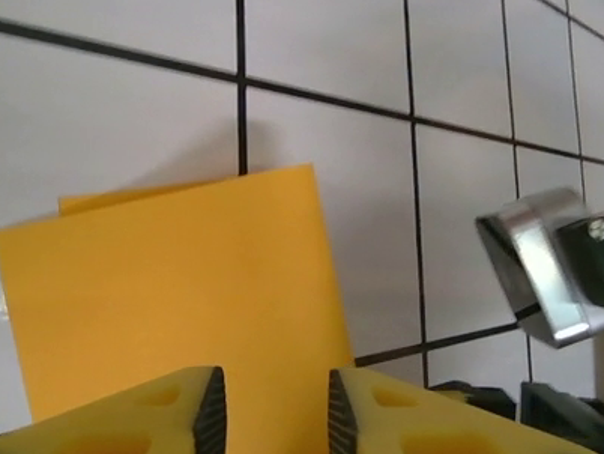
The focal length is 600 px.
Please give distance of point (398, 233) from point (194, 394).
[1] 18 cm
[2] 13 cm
1
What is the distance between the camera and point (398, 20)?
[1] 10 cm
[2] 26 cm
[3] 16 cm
2
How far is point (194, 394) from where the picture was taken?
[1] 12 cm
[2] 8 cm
2
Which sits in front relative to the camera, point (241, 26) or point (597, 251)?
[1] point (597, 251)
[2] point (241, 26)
1
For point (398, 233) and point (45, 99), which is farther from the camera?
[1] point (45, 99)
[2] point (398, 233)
2
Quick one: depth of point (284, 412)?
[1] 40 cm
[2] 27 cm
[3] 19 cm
3
